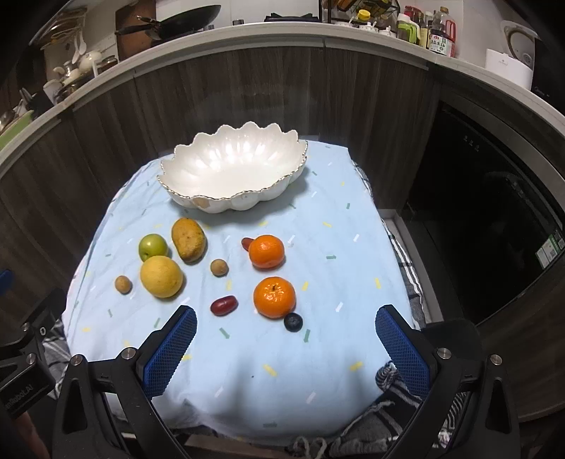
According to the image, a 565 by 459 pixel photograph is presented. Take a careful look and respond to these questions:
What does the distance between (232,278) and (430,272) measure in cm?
73.9

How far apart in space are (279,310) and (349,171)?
314mm

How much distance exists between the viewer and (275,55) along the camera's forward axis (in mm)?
433

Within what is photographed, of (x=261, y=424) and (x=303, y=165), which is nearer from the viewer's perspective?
(x=261, y=424)

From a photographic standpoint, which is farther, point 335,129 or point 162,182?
point 335,129

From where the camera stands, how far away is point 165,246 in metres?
0.28

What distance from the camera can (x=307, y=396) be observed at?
179 millimetres

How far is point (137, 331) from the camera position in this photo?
0.713ft

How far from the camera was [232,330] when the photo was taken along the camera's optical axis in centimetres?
22.8

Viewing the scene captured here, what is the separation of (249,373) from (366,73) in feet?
2.44

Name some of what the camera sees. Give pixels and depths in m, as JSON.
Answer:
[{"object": "yellow lemon", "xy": [161, 276], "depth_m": 0.228}, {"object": "blueberry", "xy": [293, 322], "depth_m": 0.226}, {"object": "empty white scalloped bowl", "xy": [226, 205], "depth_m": 0.303}, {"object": "plaid cloth", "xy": [403, 261], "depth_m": 0.284}, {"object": "light blue cloth", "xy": [335, 226], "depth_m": 0.322}]

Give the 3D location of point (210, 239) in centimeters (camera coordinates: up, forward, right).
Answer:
(0.6, 31.6, -11.2)

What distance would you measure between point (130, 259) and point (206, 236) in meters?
0.14

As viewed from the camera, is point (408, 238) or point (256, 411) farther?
point (408, 238)

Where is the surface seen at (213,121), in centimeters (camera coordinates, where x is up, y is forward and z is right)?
(38.2, 58.3, -22.7)

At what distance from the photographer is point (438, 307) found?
2.036ft

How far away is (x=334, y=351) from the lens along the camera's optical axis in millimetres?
209

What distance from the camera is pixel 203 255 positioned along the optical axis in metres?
0.30
